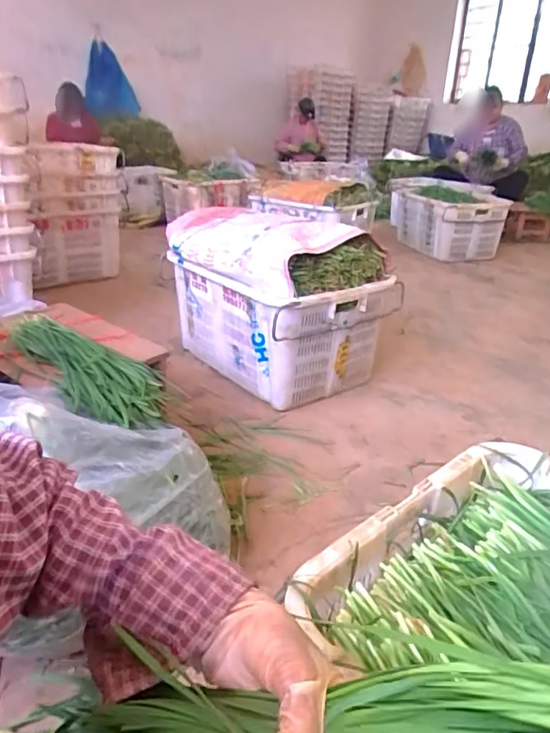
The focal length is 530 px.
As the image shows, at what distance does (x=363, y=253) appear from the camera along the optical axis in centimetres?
154.0

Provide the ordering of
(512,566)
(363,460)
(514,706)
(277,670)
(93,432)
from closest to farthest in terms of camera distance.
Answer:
(514,706)
(277,670)
(512,566)
(93,432)
(363,460)

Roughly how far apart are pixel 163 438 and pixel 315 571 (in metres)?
0.545

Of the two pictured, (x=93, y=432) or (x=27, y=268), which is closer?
(x=93, y=432)

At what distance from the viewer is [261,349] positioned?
1558 millimetres

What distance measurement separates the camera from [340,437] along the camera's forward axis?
1507 mm

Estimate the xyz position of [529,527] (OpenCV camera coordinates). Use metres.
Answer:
(0.308, 0.195, 0.645)

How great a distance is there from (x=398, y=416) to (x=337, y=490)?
42.7 cm

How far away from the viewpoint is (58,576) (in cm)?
36.3

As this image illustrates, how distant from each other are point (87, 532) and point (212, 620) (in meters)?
0.113

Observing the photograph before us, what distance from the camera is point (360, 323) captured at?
5.196 feet

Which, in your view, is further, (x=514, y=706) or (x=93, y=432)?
(x=93, y=432)

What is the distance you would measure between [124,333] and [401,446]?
83.9cm

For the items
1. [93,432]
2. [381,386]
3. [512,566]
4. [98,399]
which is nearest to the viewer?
[512,566]

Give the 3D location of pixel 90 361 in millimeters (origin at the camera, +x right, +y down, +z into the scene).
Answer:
(-396, -10, 1144)

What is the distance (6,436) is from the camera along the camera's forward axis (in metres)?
0.402

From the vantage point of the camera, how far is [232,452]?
143.0cm

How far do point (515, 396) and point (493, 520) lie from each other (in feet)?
4.468

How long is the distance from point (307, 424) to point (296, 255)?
481mm

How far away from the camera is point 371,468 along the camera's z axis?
134.4 cm

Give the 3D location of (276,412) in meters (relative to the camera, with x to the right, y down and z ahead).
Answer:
(0.006, 0.139, 1.614)

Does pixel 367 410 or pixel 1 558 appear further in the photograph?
pixel 367 410

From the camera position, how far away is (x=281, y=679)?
0.956ft
